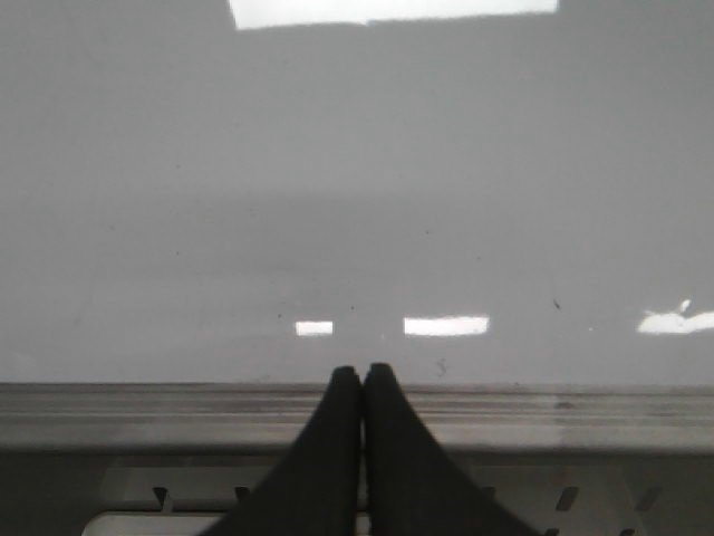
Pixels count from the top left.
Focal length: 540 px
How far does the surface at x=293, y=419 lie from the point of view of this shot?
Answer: 6.3 inches
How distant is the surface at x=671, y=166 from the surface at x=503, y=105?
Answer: 2.1 inches
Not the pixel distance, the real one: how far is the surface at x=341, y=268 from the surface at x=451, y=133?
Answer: 2.1 inches
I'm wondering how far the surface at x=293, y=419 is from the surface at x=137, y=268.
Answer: 2.6 inches
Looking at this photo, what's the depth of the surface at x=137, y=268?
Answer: 6.5 inches
